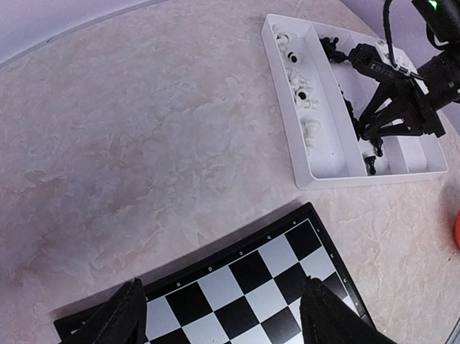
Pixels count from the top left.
The axial distance from the jaws to the white tray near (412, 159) is 25 cm.
Relative to my fingers, the white tray is on my right.
